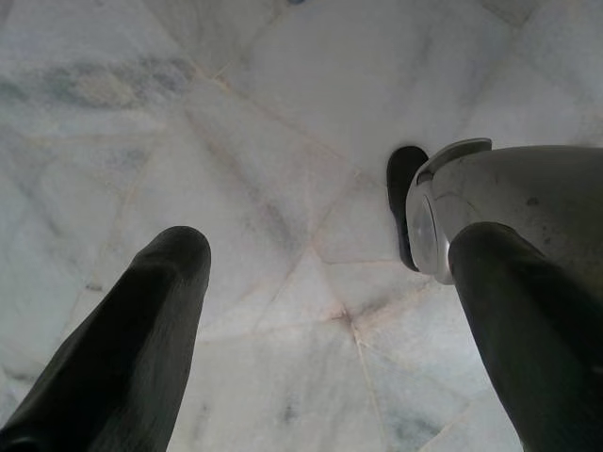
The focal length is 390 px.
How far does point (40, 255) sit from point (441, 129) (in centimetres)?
68.3

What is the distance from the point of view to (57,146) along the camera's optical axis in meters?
0.615

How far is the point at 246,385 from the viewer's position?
64.9 centimetres

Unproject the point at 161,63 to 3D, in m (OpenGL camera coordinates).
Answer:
(-0.216, 0.243, -0.576)

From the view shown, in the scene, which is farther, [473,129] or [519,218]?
[473,129]

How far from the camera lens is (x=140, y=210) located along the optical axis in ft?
2.029

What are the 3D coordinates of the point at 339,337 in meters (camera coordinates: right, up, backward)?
(0.056, -0.182, -0.619)

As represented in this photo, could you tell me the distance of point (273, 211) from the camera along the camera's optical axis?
23.52 inches

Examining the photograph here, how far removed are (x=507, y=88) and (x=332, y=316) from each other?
16.70 inches

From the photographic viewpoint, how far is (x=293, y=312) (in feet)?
2.035

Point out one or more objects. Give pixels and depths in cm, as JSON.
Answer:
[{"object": "pale marble floor", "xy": [236, 123], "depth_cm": 57.9}]

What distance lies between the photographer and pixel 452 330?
23.58 inches

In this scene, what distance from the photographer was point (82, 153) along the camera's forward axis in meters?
0.612

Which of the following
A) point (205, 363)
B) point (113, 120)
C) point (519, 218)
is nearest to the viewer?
point (519, 218)

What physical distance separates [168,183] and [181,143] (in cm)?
6.6

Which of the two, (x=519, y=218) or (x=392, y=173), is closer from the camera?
(x=519, y=218)

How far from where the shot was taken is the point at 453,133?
554 mm

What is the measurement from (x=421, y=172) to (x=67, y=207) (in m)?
0.582
